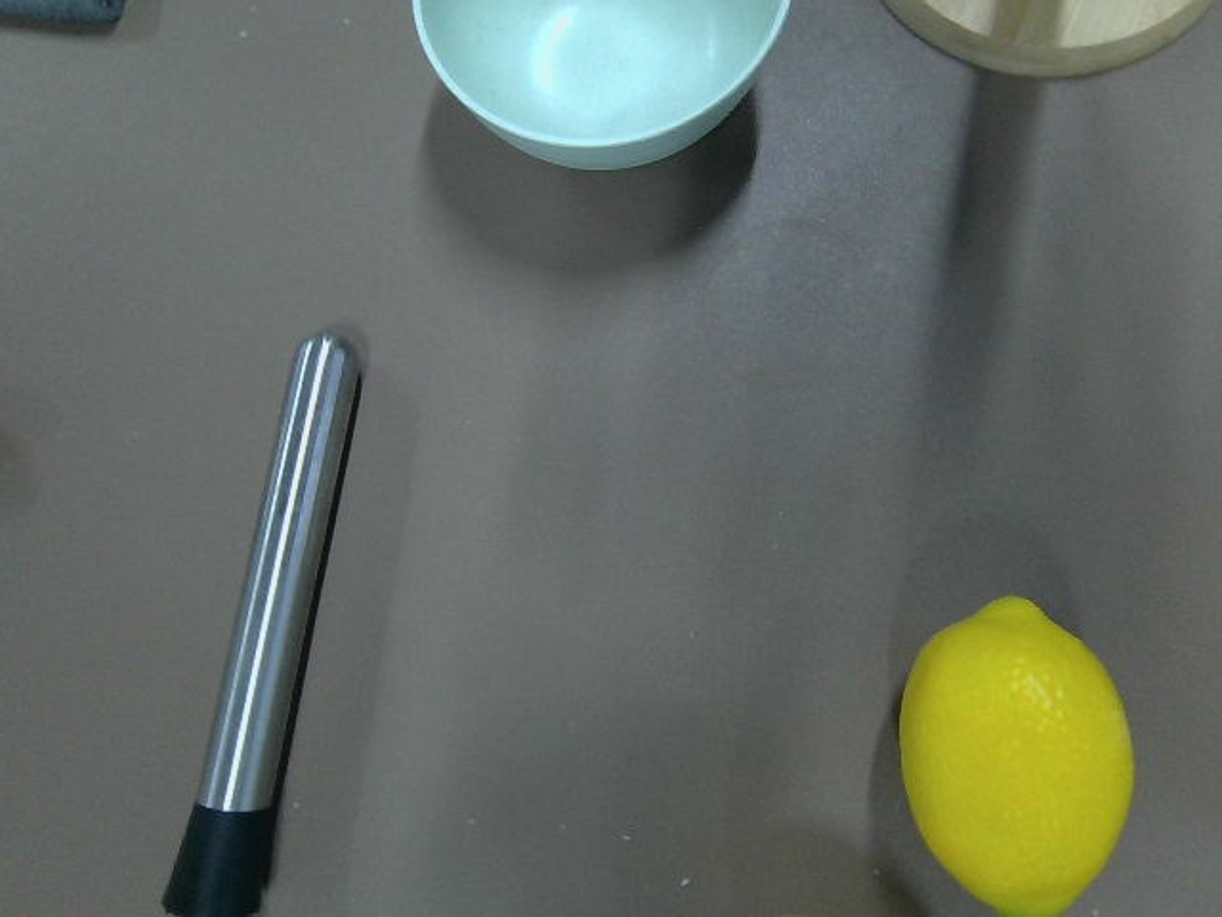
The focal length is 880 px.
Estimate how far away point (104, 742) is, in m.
0.33
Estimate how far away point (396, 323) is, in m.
0.35
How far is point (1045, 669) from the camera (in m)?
0.25
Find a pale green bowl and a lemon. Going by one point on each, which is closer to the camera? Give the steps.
Pale green bowl: at (592, 85), depth ≈ 35.7 cm
Lemon: at (1016, 749), depth ≈ 24.4 cm
Comparison: 24.4 < 35.7
Closer to the camera: lemon
